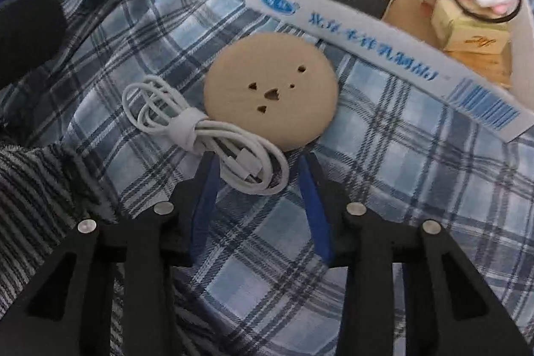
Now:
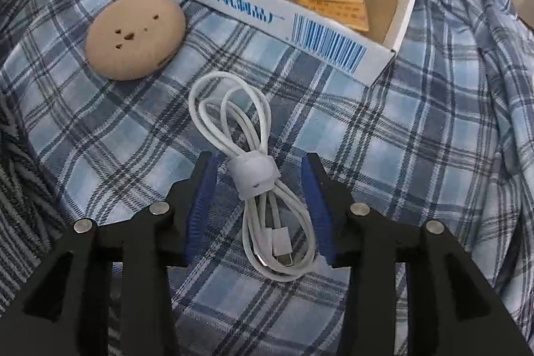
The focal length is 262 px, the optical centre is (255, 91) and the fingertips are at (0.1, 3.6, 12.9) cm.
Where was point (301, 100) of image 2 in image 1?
[461, 166]
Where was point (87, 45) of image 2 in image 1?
[209, 103]
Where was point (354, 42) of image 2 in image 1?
[511, 107]
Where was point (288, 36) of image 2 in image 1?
[445, 95]
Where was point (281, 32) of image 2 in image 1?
[439, 90]
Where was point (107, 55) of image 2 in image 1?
[246, 120]
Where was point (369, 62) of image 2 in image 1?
[516, 124]
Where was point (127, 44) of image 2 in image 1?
[273, 107]
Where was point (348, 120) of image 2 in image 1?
[497, 181]
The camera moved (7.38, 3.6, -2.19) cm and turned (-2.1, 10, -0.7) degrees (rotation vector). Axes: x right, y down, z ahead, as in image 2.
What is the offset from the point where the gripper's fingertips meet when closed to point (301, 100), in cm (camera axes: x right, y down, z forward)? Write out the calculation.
In image 1: (461, 166)
Lens distortion: too large to triangulate
Depth by eye ≈ 16.2 cm
Right of the camera = (x - centre x) * depth / focal length = (301 - 255) * 16.2 / 262 = 2.8 cm
Down from the camera = (y - centre y) * depth / focal length = (100 - 91) * 16.2 / 262 = 0.6 cm
Offset = (right, down, depth) - fingertips = (2.8, 0.6, 16.2) - (0.1, 3.6, 12.9) = (2.7, -3.0, 3.3) cm
Would closing now pinch that exact spot? no
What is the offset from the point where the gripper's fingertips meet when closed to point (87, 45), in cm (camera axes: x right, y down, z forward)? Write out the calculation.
In image 1: (209, 103)
Lens distortion: too large to triangulate
Depth by eye ≈ 16.8 cm
Right of the camera ≈ -12.9 cm
Down from the camera ≈ -3.5 cm
Offset = (right, down, depth) - fingertips = (-12.9, -3.5, 16.8) - (0.1, 3.6, 12.9) = (-13.0, -7.1, 3.9) cm
Would closing now pinch that exact spot? no
